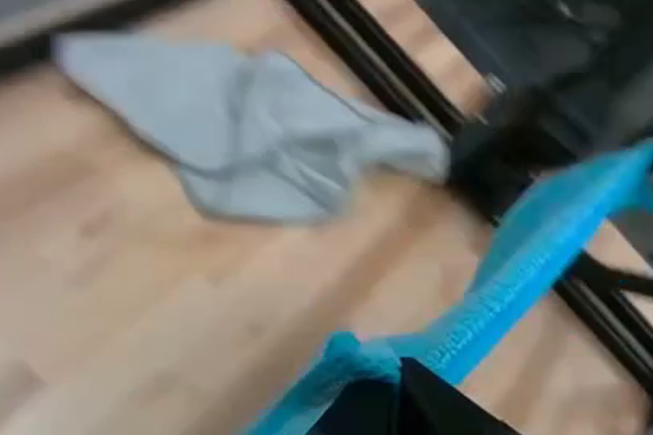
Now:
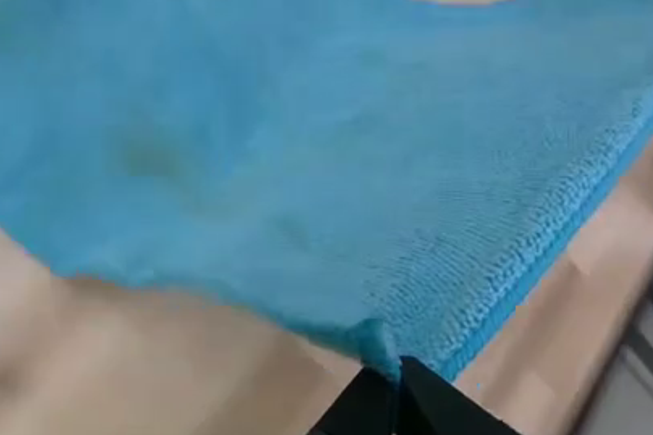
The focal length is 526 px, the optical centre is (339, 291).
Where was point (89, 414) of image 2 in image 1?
out of view
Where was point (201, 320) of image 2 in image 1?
out of view
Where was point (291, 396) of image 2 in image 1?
out of view
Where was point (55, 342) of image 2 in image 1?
out of view
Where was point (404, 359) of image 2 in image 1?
on the gripper
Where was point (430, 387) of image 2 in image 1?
on the gripper
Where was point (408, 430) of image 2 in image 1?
on the gripper
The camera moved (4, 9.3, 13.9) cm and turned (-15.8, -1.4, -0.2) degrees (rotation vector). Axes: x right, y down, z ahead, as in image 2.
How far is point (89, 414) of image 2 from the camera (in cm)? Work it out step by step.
Match in image 1: out of view, so can't triangulate
Depth by eye ≈ 28.4 cm
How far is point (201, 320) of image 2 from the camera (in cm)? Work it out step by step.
Match in image 1: out of view, so can't triangulate
Depth by eye ≈ 31.0 cm
